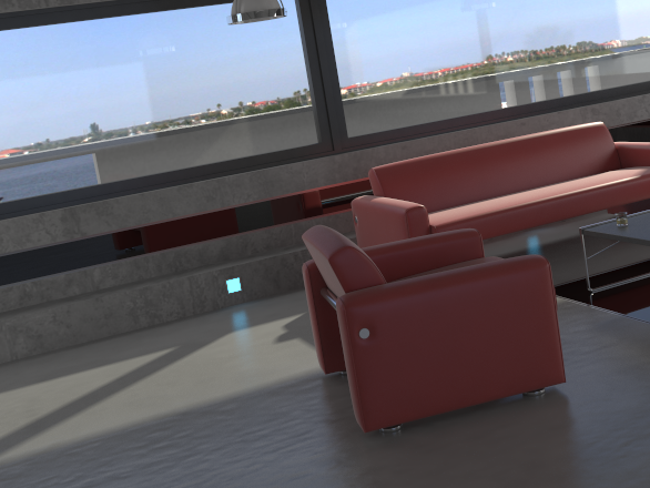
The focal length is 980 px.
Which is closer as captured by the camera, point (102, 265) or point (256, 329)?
point (256, 329)

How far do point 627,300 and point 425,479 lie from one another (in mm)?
2542

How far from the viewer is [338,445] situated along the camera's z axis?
4.62m

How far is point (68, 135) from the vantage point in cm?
769

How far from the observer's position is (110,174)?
784 centimetres

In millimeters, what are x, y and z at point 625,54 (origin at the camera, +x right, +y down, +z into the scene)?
(2958, -1862, 9411)

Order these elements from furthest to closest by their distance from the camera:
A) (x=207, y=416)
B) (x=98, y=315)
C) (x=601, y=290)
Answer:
(x=98, y=315)
(x=601, y=290)
(x=207, y=416)

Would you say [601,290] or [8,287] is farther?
[8,287]

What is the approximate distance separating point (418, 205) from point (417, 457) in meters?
2.82

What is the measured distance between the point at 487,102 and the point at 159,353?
3.93 metres

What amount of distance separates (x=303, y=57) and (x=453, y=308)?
4231 mm

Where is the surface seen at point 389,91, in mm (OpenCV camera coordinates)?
(570, -1342, 8580)

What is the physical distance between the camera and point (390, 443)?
4526 millimetres

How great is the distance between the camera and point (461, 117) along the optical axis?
28.8 ft

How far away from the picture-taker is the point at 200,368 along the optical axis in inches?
246

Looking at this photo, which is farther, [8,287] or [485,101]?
[485,101]

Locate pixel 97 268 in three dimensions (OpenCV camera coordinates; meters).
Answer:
(-1.73, 0.18, 7.74)

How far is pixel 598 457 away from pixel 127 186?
487 cm

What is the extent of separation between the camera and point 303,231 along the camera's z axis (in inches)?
326

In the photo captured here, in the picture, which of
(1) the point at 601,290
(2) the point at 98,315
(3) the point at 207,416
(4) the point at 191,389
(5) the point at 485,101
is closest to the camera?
(3) the point at 207,416

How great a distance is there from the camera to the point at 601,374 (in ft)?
16.0

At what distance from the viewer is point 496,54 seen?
8.91 meters

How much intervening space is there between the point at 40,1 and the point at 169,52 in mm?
1036
